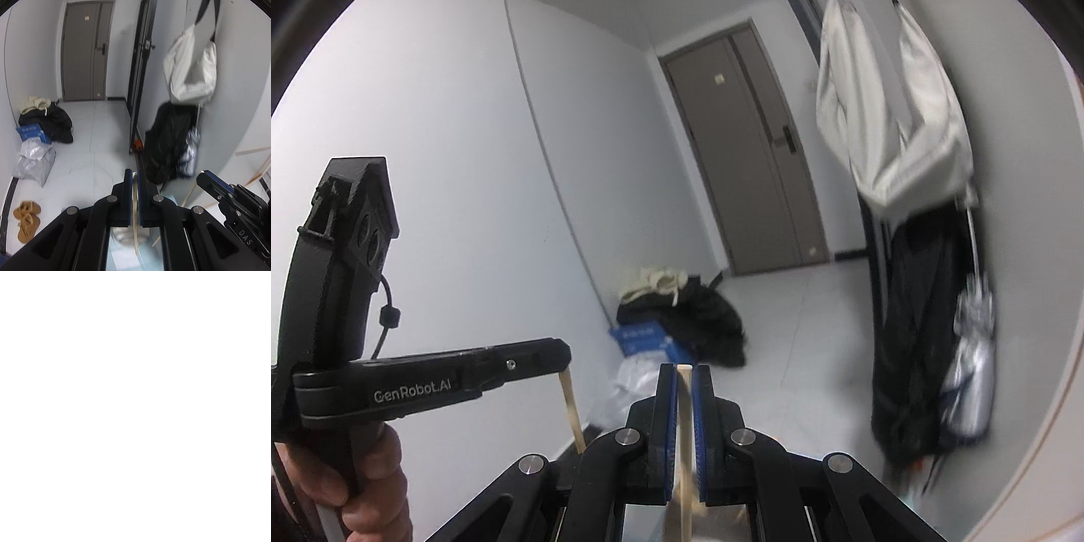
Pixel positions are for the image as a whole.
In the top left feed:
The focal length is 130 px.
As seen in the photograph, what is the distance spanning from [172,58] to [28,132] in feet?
4.14

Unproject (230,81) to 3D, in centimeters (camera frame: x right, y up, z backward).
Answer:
(31.5, 18.4, -31.0)

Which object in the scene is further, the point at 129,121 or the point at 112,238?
the point at 129,121

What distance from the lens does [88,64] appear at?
1.92 m

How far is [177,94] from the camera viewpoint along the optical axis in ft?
1.29

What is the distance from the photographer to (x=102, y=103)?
2.24 metres

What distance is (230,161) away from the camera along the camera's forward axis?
0.35 metres

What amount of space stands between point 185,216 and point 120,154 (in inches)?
48.04

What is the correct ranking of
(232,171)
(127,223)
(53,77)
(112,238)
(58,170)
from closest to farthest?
(127,223), (112,238), (232,171), (58,170), (53,77)

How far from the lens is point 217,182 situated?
0.12 meters

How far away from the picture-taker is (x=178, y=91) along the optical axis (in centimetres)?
39.7

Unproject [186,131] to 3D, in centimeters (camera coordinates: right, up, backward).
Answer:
(20.4, 1.6, -48.6)

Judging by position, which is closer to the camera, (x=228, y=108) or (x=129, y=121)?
(x=228, y=108)

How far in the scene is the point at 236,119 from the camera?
1.020ft

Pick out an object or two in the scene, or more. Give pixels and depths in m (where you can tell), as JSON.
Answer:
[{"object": "grey door", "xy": [84, 52], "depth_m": 1.765}, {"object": "white bag", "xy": [192, 67], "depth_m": 0.405}, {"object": "pale wooden chopstick", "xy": [135, 239]}, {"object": "blue box", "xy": [32, 133], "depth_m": 0.922}, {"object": "blurred metal cup", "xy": [121, 235]}, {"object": "silver bag", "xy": [34, 158], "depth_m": 0.844}]

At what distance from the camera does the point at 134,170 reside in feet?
3.66

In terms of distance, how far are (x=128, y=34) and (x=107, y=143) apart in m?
1.89

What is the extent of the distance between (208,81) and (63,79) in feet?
7.91
